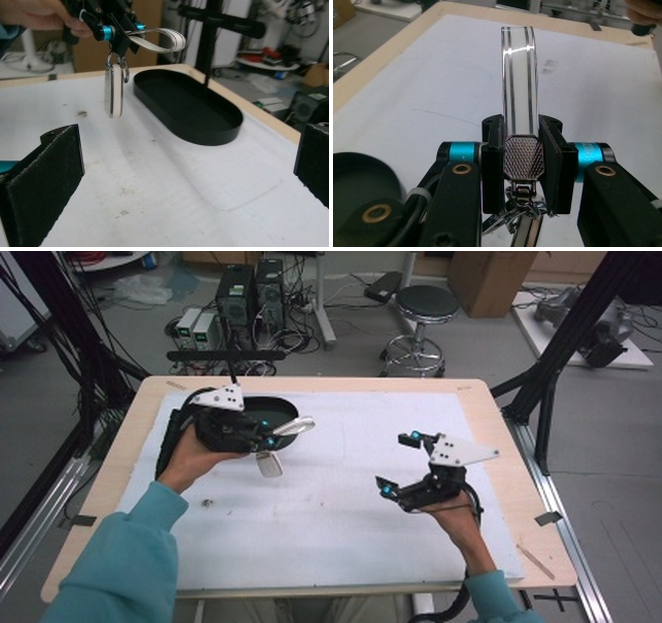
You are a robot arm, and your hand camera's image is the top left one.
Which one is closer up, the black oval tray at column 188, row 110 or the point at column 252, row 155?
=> The point at column 252, row 155, by the look of it.
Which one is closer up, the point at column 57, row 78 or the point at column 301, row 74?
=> The point at column 57, row 78, by the look of it.
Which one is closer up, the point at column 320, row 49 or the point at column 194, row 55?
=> The point at column 194, row 55, by the look of it.
